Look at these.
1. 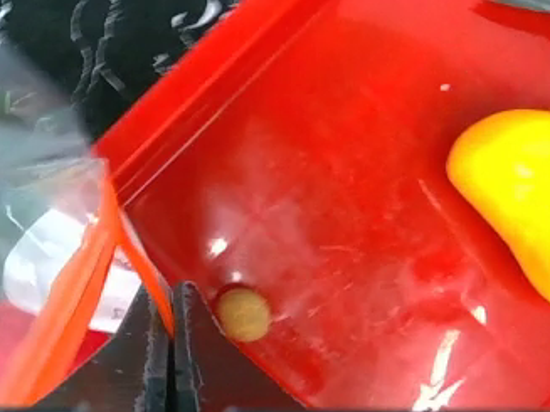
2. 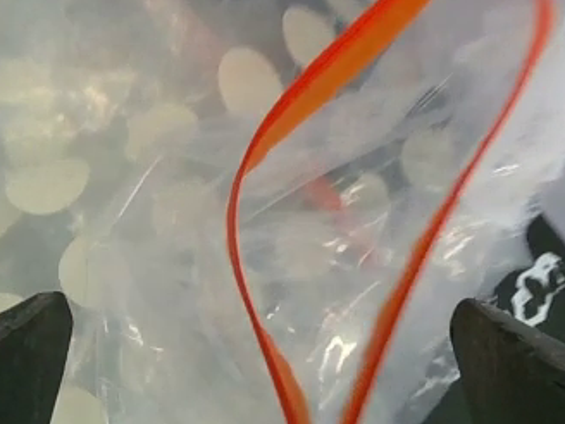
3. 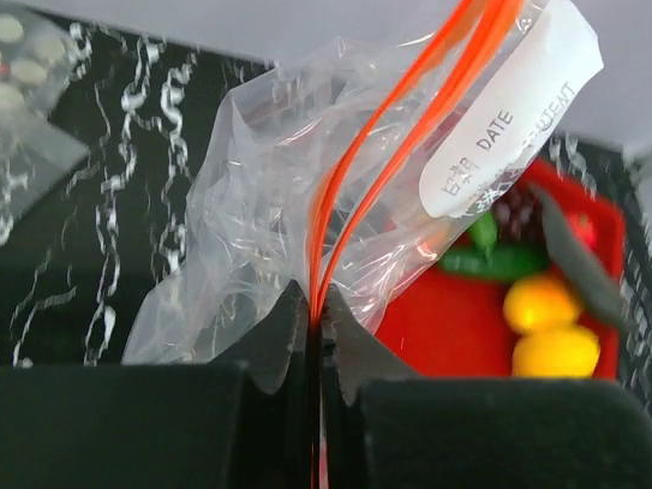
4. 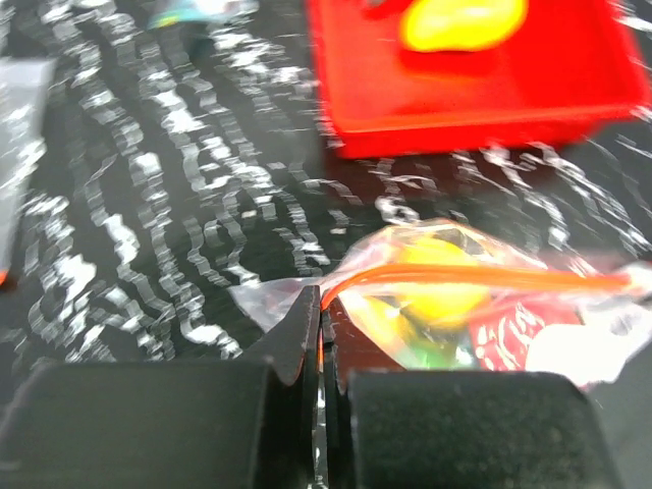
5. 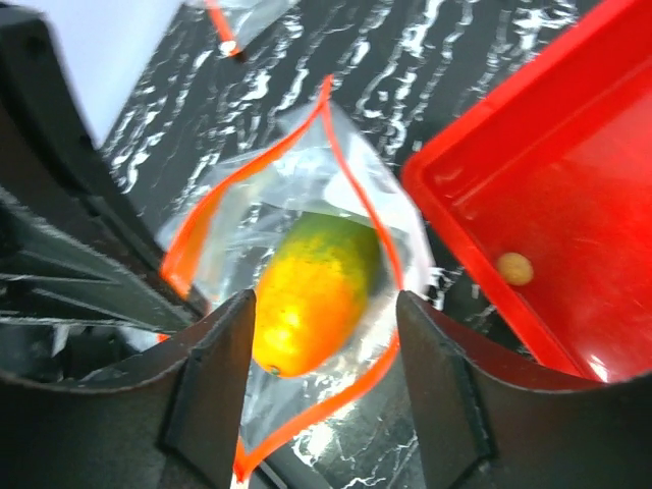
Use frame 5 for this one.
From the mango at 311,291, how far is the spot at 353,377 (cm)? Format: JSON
{"answer_cm": 14.0}
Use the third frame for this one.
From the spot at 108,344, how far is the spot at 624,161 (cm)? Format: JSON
{"answer_cm": 81.0}
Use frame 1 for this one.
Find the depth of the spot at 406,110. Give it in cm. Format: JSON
{"answer_cm": 31.3}
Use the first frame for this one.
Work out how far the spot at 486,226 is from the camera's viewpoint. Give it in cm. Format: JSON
{"answer_cm": 32.2}
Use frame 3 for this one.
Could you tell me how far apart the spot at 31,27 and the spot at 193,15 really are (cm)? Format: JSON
{"answer_cm": 16.7}
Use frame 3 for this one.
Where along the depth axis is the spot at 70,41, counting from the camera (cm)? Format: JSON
{"answer_cm": 49.9}
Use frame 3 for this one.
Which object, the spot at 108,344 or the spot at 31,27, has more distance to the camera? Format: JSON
{"answer": "spot at 31,27"}
